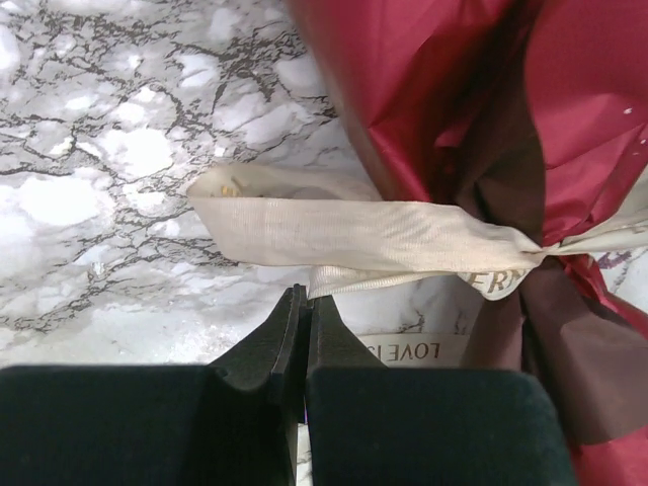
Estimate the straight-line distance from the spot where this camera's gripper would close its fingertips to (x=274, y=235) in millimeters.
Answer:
27

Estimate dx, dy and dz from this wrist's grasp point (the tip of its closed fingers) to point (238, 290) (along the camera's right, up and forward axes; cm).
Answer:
(-3.9, -0.3, 5.6)

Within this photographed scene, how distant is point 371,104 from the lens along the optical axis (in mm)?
124

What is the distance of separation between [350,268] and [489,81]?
8.0cm

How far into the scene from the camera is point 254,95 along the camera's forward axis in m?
0.19

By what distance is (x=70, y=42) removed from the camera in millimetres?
172

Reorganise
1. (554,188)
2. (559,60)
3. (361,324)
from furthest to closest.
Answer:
(361,324), (554,188), (559,60)

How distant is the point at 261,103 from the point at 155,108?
0.161ft

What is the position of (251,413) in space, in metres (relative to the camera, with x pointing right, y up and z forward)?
(-0.009, -0.020, 0.047)

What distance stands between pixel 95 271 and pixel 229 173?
80 millimetres

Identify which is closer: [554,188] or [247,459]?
[247,459]

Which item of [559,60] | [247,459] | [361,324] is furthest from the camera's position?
[361,324]

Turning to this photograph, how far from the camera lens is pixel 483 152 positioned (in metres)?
0.14

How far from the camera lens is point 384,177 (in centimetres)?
14.8

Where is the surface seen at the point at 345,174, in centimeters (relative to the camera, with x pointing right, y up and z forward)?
(0.9, 3.7, 20.2)

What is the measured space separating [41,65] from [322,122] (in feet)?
0.41

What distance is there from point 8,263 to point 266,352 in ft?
0.55

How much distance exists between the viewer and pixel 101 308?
0.636ft

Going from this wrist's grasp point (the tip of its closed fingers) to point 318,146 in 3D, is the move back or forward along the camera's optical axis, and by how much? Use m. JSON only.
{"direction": "forward", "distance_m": 0.050}

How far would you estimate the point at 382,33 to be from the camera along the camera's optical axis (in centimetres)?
11.0

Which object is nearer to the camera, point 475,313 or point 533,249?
point 533,249

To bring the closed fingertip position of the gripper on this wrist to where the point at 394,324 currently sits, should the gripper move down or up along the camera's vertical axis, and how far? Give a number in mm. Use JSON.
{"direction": "down", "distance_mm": 24}

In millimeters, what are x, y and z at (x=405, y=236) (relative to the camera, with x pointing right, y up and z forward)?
(26, 4, 134)

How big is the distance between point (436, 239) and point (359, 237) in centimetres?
2.6

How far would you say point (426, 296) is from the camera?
0.737ft

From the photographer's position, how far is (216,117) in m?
0.19

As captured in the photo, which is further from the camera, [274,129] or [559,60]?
[274,129]
